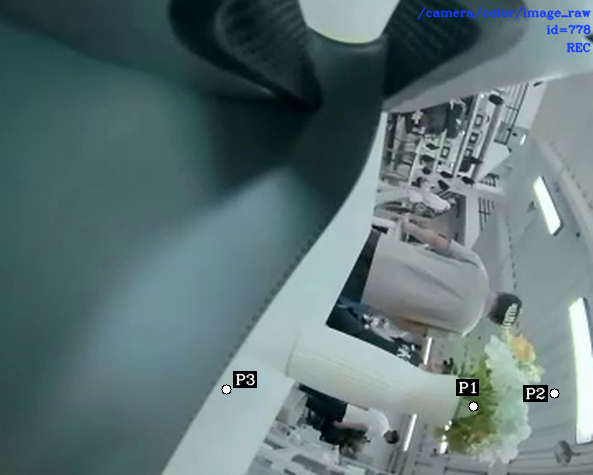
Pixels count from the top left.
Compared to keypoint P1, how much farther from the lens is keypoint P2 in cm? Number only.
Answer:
123.3
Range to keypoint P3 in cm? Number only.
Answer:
20.7
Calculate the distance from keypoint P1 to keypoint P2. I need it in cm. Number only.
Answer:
300.7
